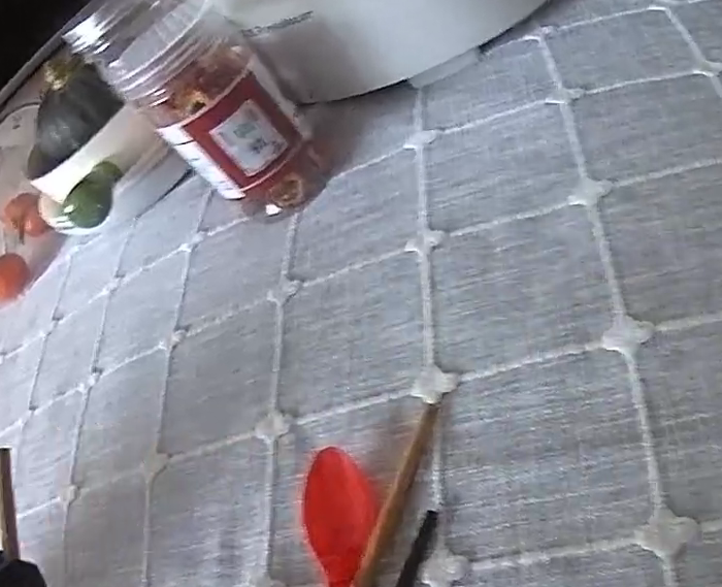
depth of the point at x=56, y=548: 29.2 cm.
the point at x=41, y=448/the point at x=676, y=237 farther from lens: The point at x=41, y=448.
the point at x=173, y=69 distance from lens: 26.4 cm.
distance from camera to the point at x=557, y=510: 17.6 cm.
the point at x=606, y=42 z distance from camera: 29.5 cm.
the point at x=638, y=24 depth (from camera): 29.4 cm.
